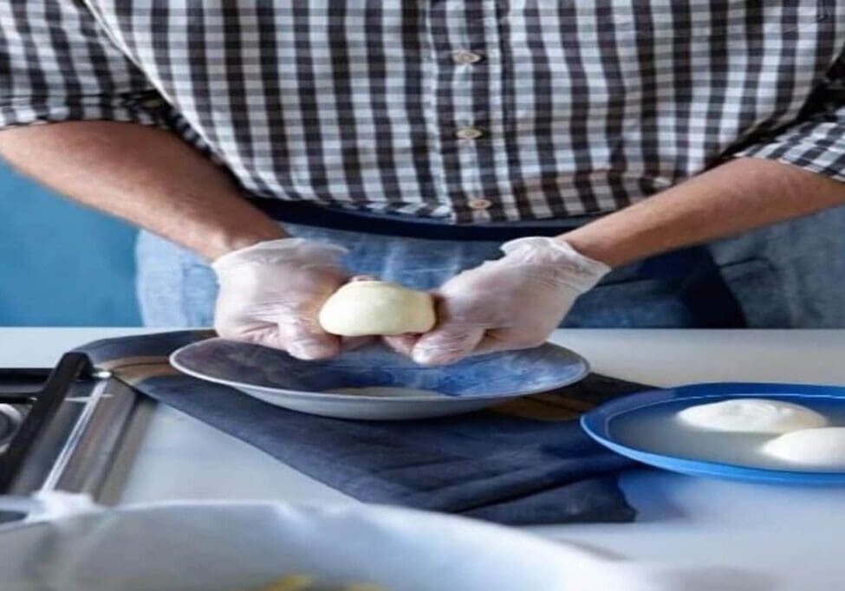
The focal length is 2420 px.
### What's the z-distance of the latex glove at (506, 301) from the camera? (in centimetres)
160

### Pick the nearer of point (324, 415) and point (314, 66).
point (324, 415)

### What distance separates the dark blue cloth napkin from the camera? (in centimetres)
141

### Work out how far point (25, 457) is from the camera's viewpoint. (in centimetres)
138

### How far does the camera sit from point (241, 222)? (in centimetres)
176

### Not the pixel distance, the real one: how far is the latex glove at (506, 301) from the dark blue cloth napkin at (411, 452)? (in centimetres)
21

